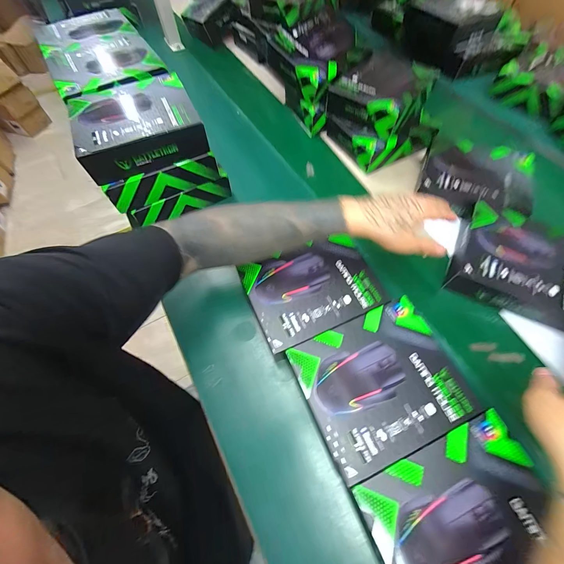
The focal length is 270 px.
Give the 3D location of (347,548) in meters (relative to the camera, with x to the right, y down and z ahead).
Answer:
(0.072, 0.295, 0.297)

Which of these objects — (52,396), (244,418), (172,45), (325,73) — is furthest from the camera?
(172,45)

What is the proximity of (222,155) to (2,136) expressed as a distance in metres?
1.674

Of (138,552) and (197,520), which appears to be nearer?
(138,552)

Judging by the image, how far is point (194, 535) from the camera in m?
0.271

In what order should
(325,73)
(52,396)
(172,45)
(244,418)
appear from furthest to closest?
(172,45), (325,73), (244,418), (52,396)

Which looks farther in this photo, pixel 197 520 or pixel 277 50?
pixel 277 50

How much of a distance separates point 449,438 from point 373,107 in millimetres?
551

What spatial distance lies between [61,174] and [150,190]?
167.8 cm

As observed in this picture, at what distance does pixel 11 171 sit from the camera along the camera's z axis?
148.5 cm

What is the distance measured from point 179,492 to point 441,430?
295 millimetres

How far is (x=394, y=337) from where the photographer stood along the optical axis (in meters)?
0.347

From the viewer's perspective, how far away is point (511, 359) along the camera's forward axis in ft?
1.280

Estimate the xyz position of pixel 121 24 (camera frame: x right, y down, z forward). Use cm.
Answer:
(-33.0, -53.1, 55.4)

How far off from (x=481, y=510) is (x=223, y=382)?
0.316m

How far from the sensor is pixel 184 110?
0.405 meters

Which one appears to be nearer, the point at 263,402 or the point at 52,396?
the point at 52,396

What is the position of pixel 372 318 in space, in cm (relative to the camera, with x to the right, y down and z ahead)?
(12.2, 4.9, 36.1)

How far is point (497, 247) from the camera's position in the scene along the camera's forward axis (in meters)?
0.413

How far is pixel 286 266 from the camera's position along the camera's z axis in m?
0.400

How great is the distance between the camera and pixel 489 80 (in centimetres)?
69.2

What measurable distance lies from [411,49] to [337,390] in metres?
0.959

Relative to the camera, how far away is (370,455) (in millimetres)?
290
